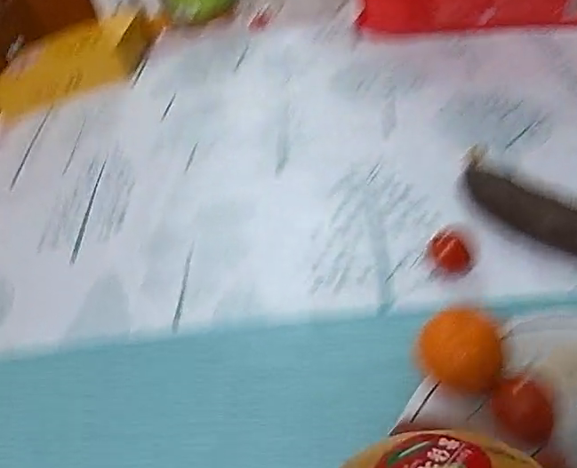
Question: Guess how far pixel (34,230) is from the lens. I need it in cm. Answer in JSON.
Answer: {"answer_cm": 42.2}

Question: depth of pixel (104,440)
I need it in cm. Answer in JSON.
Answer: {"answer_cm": 27.7}

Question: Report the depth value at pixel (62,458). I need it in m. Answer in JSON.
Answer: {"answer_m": 0.275}

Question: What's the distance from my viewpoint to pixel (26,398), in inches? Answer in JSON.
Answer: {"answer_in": 12.2}

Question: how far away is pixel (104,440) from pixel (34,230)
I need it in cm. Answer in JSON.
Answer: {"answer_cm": 21.6}

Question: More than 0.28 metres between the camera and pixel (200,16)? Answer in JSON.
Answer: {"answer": true}

